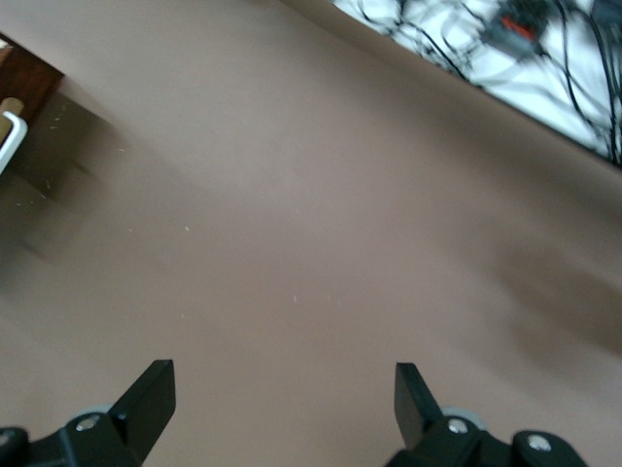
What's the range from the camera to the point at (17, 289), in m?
approx. 0.662 metres
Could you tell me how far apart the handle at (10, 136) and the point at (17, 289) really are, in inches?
approx. 11.6 inches
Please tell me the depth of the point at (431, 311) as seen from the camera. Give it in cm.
approx. 59.0 centimetres
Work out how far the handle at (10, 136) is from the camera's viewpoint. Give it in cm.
approx. 51.5 centimetres
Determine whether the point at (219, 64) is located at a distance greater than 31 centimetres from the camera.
yep
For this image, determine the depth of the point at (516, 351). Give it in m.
approx. 0.574 metres
